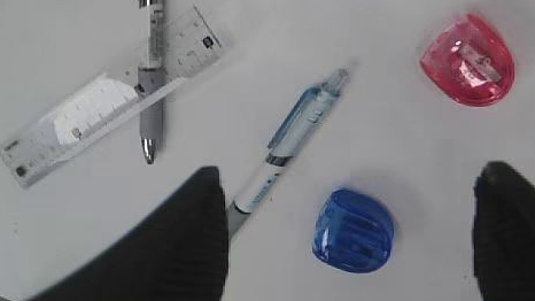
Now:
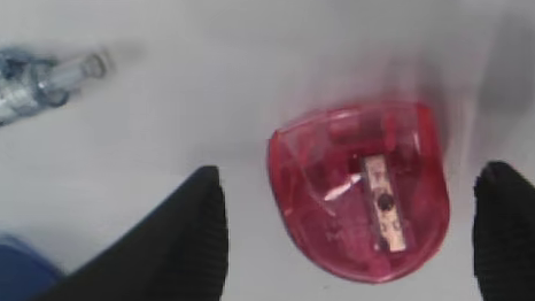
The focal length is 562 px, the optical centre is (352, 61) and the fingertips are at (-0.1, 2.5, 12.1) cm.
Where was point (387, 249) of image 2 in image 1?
[487, 81]
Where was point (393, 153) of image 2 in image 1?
[484, 32]
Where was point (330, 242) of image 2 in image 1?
[462, 87]
